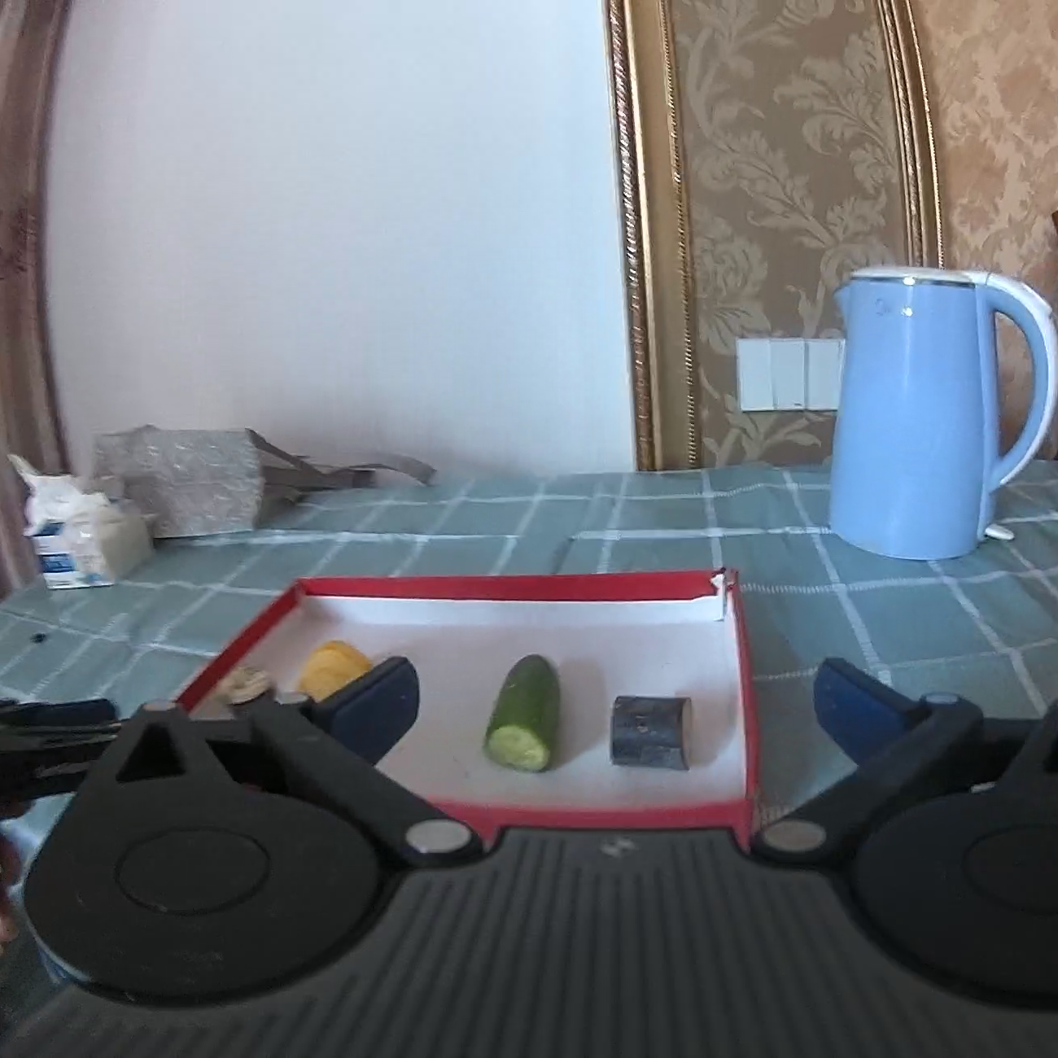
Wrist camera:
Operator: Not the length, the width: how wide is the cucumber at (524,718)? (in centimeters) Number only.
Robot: 3.1
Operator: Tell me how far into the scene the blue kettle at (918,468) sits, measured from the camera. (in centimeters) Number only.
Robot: 43.8
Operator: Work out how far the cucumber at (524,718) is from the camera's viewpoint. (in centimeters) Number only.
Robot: 26.9
